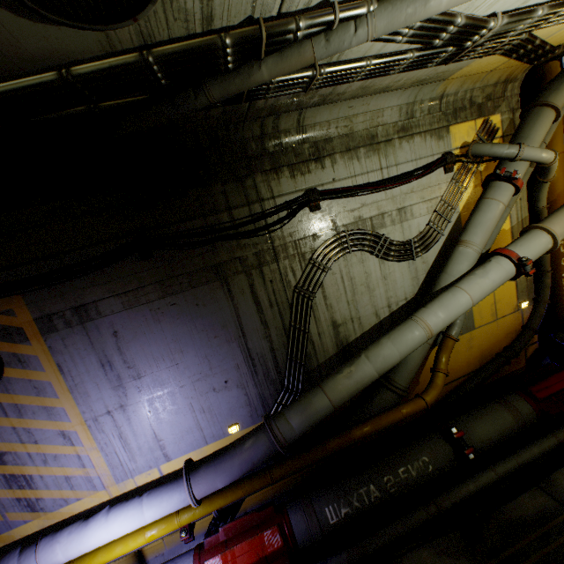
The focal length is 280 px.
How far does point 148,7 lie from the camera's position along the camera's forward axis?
1.72m

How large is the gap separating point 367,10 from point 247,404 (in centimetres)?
569

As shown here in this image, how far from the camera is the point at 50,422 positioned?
15.1ft

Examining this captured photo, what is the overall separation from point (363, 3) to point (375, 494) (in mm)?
6637

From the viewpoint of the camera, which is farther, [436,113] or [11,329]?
[436,113]

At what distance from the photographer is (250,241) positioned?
16.3ft

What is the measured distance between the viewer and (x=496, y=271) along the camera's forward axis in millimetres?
4984

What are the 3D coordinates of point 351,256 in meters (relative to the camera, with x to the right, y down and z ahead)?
(1.35, -0.49, 5.52)

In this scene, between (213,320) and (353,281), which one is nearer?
(213,320)

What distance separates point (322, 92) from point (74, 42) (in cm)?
309

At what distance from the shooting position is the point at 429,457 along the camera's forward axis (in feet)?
17.3

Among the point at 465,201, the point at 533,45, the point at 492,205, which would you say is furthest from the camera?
the point at 465,201

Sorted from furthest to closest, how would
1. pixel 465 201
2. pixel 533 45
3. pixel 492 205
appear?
pixel 465 201, pixel 492 205, pixel 533 45

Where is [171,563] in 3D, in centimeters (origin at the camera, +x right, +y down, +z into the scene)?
(-182, 464, 464)

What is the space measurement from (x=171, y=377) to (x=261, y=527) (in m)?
2.96

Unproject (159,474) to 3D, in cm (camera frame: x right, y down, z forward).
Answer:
(-225, 355, 520)

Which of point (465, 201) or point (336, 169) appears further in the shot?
point (465, 201)

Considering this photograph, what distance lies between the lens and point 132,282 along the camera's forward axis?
4.59 metres

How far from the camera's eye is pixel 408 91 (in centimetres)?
498

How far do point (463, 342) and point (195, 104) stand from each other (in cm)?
712

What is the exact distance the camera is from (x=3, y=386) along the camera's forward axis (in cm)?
435

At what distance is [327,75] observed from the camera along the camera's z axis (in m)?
3.24

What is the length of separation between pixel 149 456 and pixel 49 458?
1.53m
